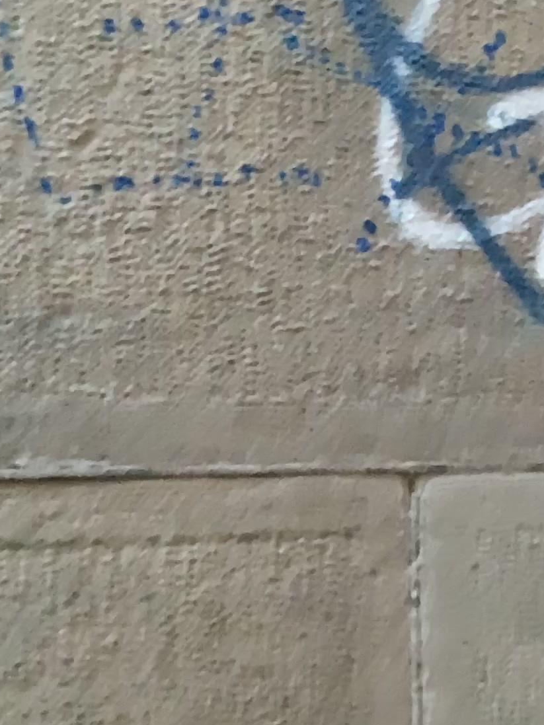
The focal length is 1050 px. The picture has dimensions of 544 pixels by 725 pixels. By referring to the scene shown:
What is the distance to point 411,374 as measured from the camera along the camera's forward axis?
1.14m

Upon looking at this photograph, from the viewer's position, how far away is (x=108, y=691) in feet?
3.46

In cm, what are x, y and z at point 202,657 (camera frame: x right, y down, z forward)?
(-7, 30, 108)

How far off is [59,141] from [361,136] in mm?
323

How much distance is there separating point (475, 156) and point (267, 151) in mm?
240

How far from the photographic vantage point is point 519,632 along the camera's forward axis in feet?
3.80

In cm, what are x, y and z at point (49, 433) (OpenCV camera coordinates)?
(-22, 7, 106)

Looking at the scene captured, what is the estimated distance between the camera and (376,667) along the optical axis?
1121 millimetres

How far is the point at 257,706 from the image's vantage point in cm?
109

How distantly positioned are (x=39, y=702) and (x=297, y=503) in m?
0.32

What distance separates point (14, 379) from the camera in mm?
1053

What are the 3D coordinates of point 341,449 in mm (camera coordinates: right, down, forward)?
(75, 93, 1126)

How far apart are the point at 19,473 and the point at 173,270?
0.84 ft

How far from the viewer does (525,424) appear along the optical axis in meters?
1.17

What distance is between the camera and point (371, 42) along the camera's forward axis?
115cm

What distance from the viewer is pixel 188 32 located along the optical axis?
1104mm
